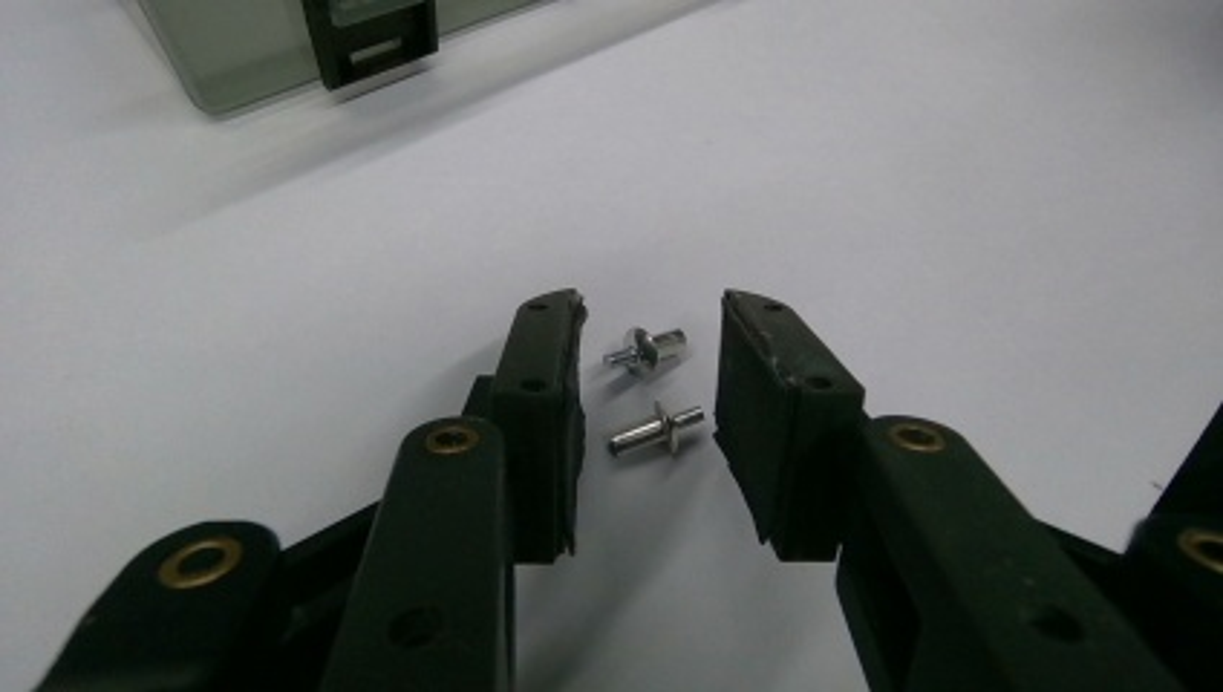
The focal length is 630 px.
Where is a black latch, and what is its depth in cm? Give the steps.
Position in the image: (370, 41)
Opposite edges: (312, 46), (436, 46)
Span in pixels = 436 − 312 = 124 px
Actual span ≈ 2.7 cm
Depth = focal length × actual span ÷ span in pixels = 630 × 2.7 ÷ 124 = 13.7 cm
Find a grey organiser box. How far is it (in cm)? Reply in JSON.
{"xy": [261, 64], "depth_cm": 12.8}
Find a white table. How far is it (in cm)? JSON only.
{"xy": [938, 188], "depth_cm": 15.8}
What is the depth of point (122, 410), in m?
0.102
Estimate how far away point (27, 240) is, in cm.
11.3
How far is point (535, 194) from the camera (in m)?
0.137
